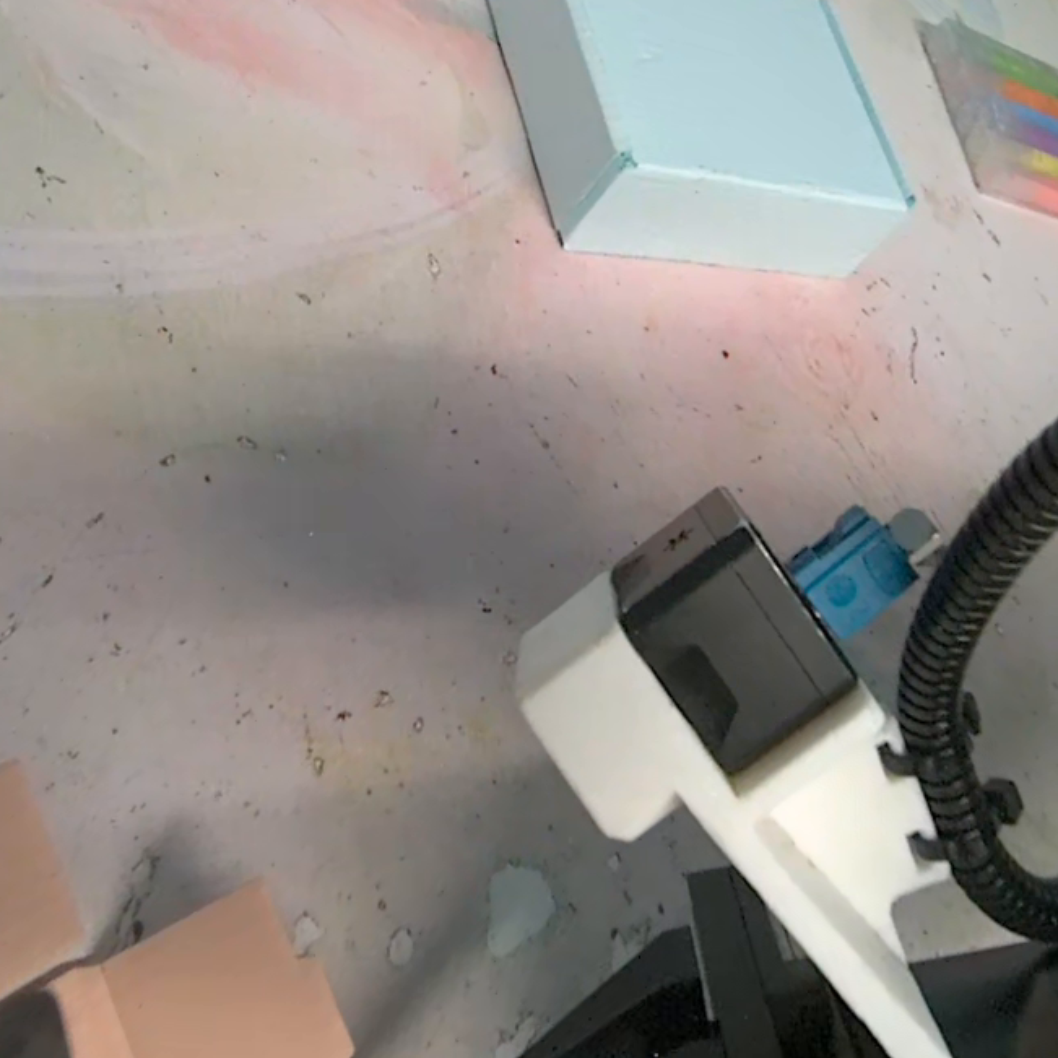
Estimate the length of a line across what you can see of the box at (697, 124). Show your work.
True size ≈ 16.9 cm
Endpoints: (506, 63), (913, 193)
Size in pixels = √((913 − 506)² + (193 − 63)²) = 427 px
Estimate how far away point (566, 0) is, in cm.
37.4
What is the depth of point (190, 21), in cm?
33.7
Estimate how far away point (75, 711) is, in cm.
23.7
